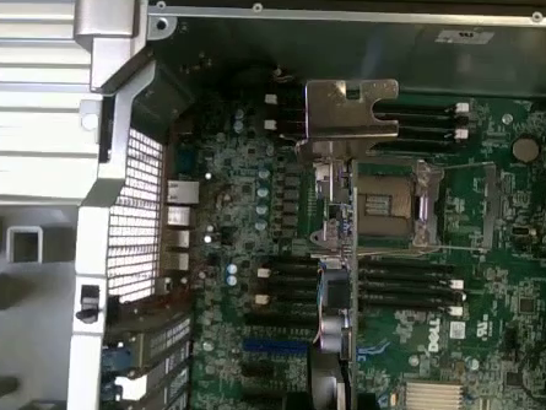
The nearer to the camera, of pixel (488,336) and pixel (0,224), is pixel (488,336).
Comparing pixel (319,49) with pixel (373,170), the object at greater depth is pixel (373,170).
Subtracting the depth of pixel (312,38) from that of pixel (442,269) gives 3.2in.
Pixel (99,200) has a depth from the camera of 9.9in.
